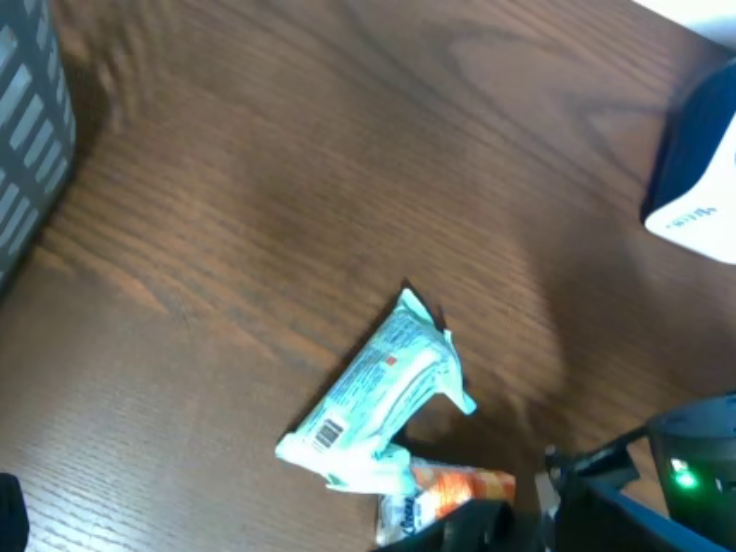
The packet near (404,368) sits 229 mm from the gripper's fingertips.
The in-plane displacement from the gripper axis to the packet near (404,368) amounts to 67 mm to the right and 96 mm down.
